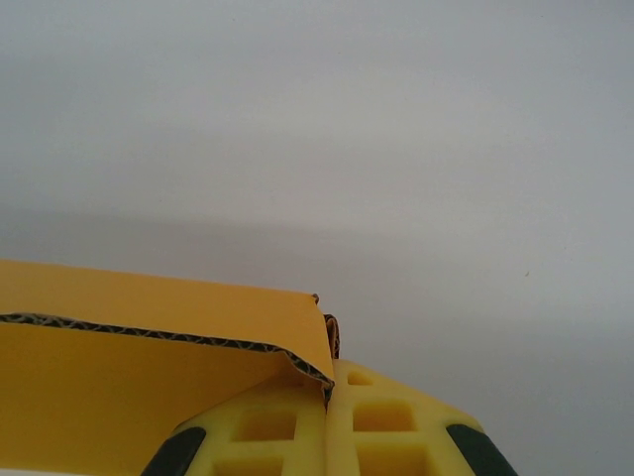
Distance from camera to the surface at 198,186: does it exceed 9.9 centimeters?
yes
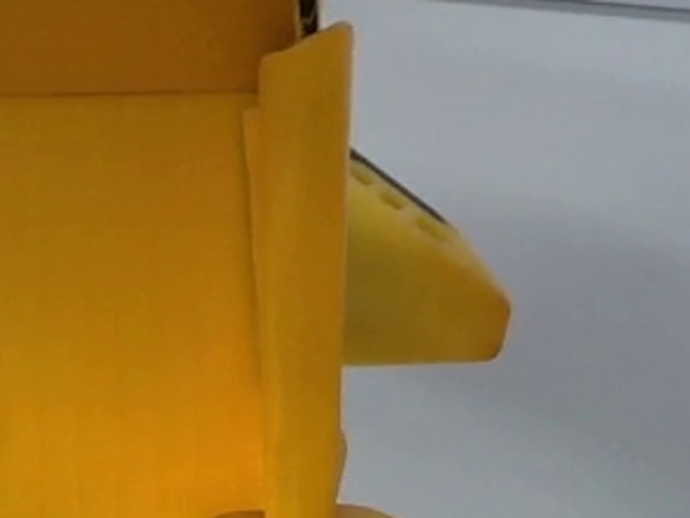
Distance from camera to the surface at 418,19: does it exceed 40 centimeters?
yes
